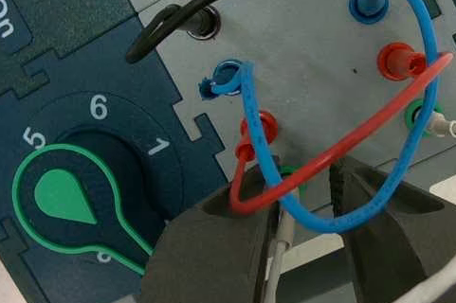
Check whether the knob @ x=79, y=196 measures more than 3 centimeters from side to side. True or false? True.
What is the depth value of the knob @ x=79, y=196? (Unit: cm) About 14.4 centimeters.
